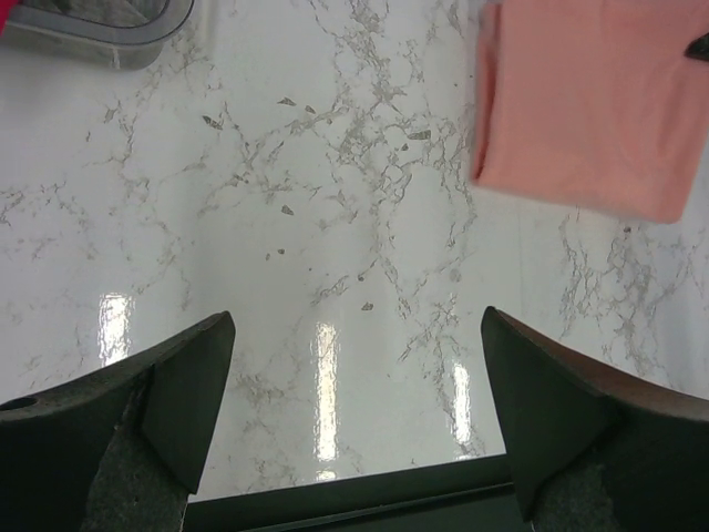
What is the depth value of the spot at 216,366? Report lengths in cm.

around 13.2 cm

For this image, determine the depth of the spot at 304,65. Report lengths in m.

around 0.367 m

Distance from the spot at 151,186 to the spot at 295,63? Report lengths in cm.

around 15.8 cm

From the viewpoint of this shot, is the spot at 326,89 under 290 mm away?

no

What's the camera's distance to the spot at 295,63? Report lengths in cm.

around 36.5 cm

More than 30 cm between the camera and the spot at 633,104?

yes

